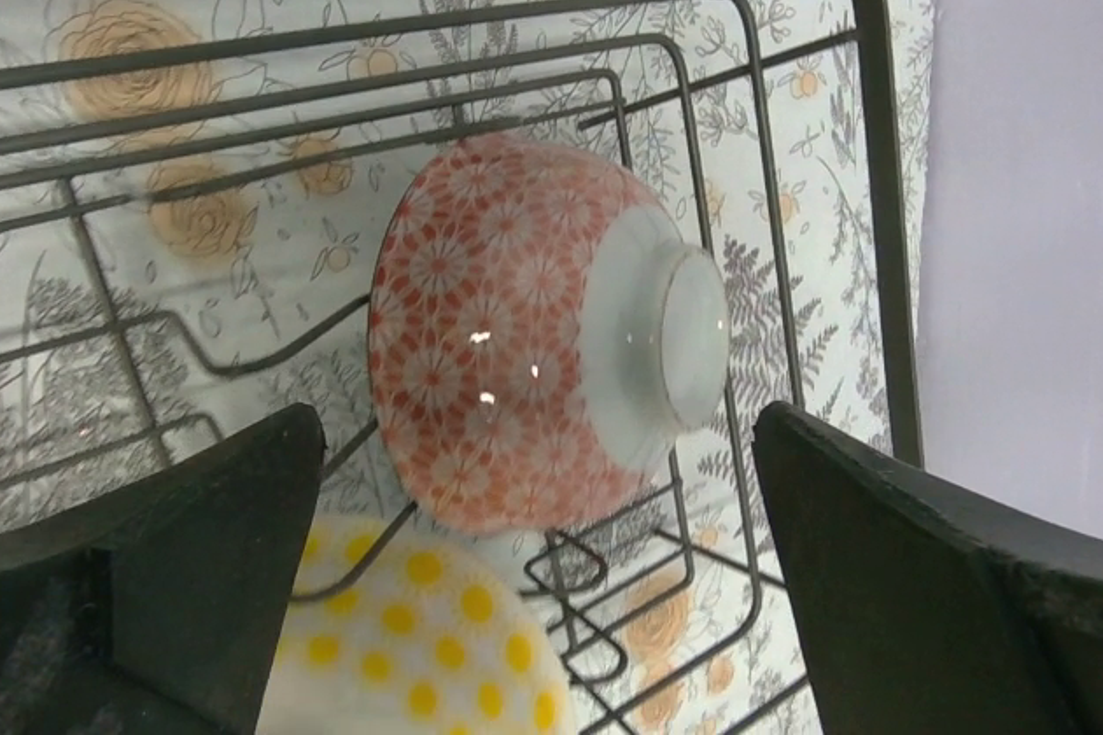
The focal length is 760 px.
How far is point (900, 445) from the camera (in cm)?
22.5
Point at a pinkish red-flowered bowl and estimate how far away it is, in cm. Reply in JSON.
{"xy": [527, 359], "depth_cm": 16.9}
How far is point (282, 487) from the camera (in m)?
0.127
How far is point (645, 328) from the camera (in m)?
0.178
